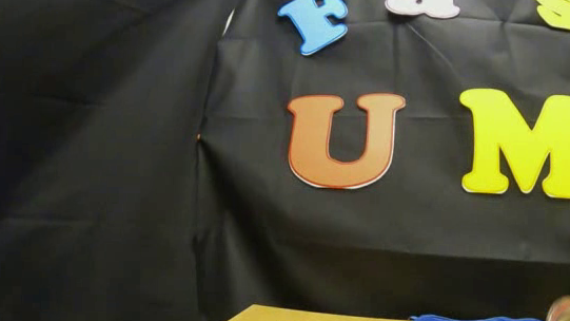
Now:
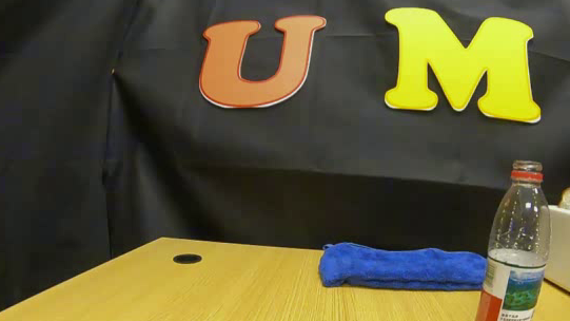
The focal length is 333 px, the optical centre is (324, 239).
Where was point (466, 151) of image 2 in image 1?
[532, 231]
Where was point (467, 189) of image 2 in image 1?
[532, 265]
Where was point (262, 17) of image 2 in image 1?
[344, 93]
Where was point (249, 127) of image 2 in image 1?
[339, 207]
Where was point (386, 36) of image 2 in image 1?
[461, 119]
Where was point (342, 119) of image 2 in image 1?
[425, 202]
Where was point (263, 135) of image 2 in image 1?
[353, 216]
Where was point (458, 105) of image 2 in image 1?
[526, 187]
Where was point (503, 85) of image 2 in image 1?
[564, 165]
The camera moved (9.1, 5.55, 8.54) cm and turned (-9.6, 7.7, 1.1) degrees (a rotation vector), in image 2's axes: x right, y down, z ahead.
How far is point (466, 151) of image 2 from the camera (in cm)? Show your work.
In image 1: (532, 231)
Lens distortion: too large to triangulate
Depth ~ 59.1 cm
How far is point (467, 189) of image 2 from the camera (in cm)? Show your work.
In image 1: (532, 265)
Lens distortion: too large to triangulate
Depth ~ 60.2 cm
